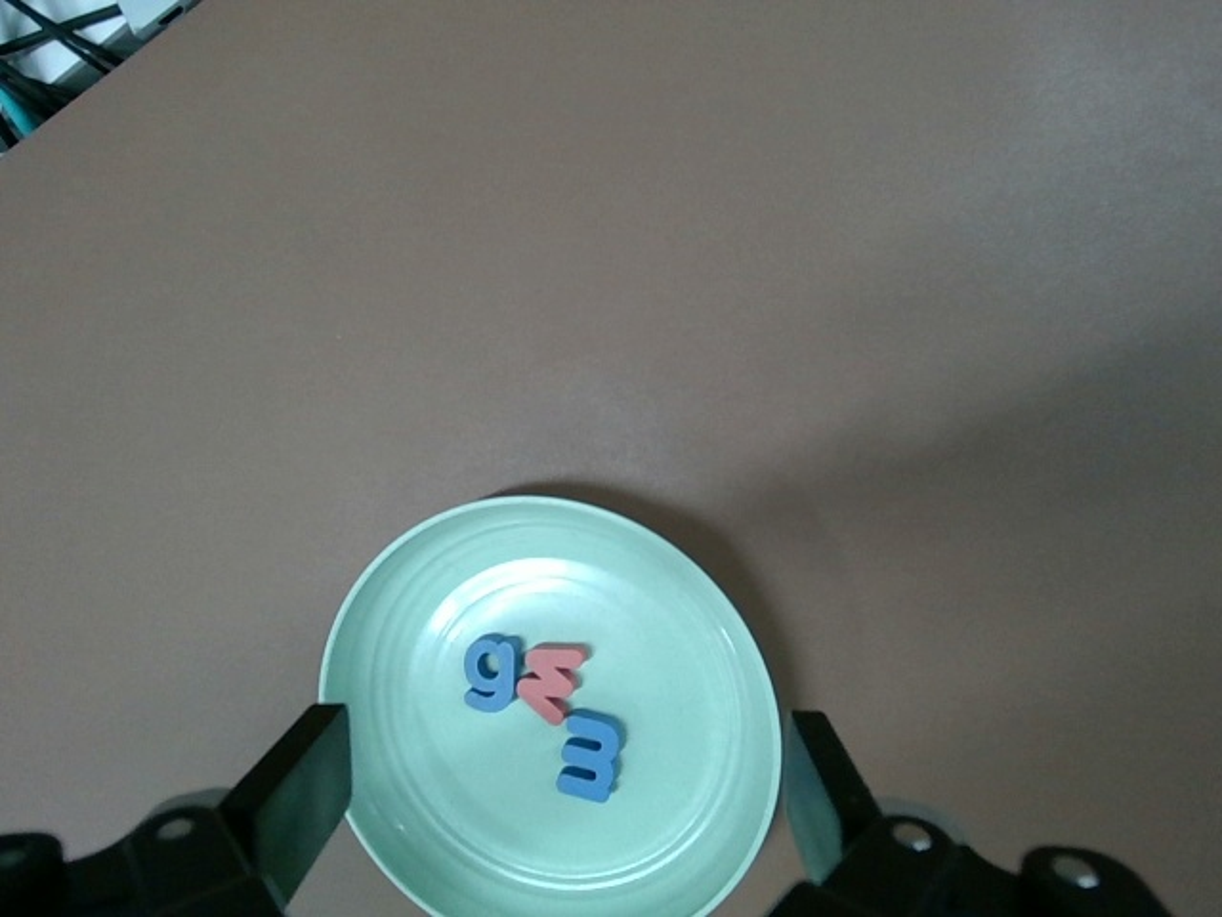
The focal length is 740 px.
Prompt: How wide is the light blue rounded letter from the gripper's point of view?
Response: 2.6 cm.

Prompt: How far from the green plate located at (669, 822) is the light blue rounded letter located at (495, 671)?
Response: 10.0 cm.

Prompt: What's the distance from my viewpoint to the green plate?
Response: 31.8 cm.

